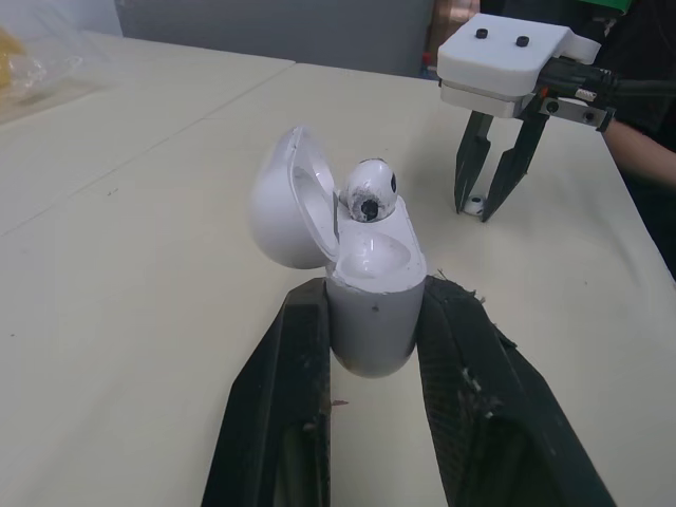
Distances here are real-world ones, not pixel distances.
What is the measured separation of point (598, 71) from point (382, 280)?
0.194 metres

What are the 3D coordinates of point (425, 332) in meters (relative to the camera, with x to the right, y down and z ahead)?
(0.017, 0.015, 0.082)

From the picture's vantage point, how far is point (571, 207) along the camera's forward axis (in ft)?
1.074

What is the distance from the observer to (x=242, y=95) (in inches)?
19.05

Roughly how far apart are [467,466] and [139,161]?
0.351 m

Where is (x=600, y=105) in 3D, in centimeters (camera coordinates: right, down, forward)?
(13.0, -7.4, 20.2)

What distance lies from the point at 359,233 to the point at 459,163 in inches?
8.62

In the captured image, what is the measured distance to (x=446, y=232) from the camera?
0.283 meters

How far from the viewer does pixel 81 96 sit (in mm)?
438

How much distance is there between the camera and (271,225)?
8.3 centimetres

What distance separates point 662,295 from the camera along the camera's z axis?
0.252 metres

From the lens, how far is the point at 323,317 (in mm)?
74

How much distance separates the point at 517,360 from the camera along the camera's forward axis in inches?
2.58

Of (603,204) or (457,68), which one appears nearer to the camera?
(457,68)

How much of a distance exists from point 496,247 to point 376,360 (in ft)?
0.706

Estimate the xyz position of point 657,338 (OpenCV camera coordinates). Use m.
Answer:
(0.175, 0.046, 0.223)

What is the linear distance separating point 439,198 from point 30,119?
0.389 metres

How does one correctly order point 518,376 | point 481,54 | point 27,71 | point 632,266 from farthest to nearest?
point 27,71 → point 632,266 → point 481,54 → point 518,376

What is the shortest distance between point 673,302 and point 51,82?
1.977ft

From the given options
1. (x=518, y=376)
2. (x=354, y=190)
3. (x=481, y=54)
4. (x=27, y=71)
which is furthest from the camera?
(x=27, y=71)

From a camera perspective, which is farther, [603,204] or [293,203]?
[603,204]

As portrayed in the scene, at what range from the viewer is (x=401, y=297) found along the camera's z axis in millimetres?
77

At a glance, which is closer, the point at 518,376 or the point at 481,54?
the point at 518,376
